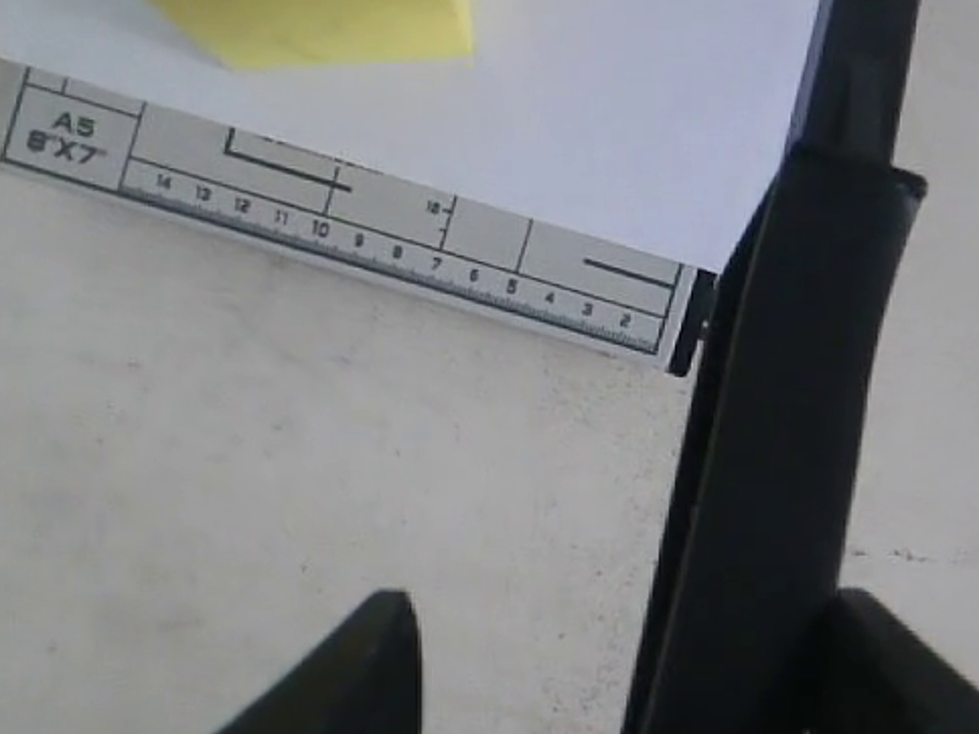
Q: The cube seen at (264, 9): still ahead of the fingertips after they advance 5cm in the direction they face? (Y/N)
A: Y
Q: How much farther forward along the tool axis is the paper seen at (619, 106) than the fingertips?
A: Along where the gripper points, the separation between its tips and the paper seen at (619, 106) is 16.1cm.
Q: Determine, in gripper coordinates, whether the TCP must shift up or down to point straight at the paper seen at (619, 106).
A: In the end effector's frame, the vertical direction toward the paper seen at (619, 106) is up.
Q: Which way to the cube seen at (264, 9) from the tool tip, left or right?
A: The lateral correction needed for the cube seen at (264, 9) is to the left.
